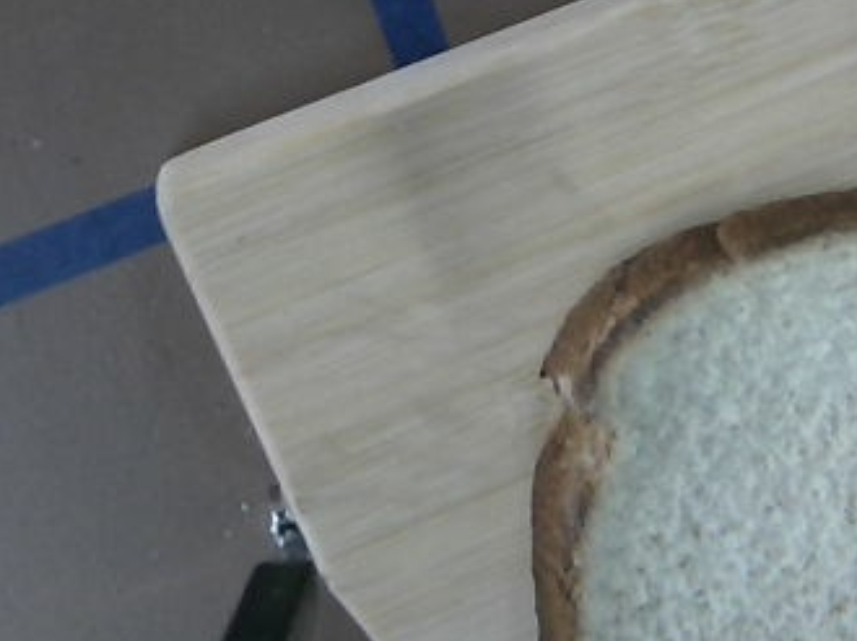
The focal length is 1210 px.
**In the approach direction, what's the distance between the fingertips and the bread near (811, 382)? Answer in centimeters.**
Roughly 4.9 cm.

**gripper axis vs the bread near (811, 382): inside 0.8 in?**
No.

